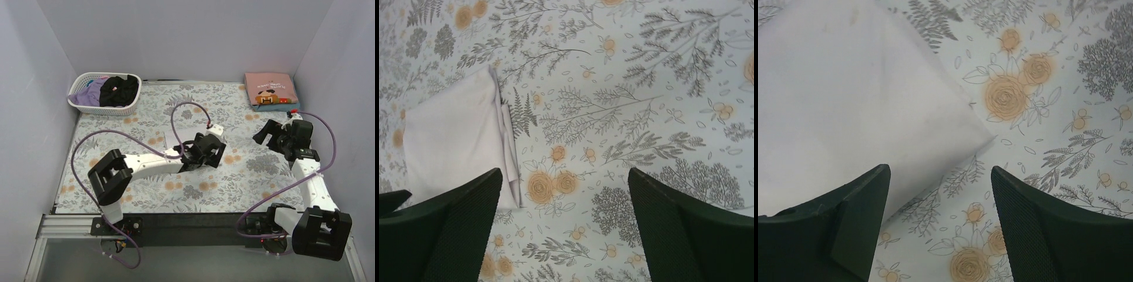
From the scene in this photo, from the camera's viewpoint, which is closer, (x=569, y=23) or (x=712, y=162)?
(x=712, y=162)

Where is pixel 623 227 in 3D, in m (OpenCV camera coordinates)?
(0.066, 0.096, 0.264)

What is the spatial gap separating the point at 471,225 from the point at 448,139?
0.319 metres

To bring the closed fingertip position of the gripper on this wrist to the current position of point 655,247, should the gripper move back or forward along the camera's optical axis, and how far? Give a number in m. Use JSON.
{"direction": "back", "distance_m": 0.043}

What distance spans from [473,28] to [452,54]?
6.3 cm

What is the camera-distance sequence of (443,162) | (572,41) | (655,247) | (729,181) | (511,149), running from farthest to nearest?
(443,162)
(511,149)
(572,41)
(729,181)
(655,247)

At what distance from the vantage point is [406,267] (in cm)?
6.5

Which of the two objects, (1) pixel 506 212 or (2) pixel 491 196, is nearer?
(2) pixel 491 196

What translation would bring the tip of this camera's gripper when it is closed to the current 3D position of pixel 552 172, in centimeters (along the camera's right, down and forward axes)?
(-1.7, 1.9, 15.8)

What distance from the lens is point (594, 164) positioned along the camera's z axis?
280 mm

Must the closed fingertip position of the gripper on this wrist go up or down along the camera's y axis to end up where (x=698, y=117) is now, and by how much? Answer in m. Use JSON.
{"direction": "up", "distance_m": 0.045}

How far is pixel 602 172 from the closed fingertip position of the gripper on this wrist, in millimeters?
135

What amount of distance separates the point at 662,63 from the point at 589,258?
242 mm

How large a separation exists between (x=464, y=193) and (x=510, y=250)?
0.282 m

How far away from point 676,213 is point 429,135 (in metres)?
0.432

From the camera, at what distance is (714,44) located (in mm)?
222

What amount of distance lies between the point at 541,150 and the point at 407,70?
1.190 feet

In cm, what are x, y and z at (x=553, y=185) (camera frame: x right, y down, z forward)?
(-1.7, 5.5, 30.6)

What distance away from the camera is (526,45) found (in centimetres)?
32.6

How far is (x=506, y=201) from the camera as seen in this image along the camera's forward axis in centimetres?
32.9

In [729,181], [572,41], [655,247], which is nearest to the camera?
[655,247]

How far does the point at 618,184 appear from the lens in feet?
0.874

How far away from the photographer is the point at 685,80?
234mm

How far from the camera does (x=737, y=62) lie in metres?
0.214

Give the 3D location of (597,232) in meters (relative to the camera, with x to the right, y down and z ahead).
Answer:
(0.037, 0.108, 0.279)

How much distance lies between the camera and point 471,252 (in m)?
0.104

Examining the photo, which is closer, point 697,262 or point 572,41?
point 697,262
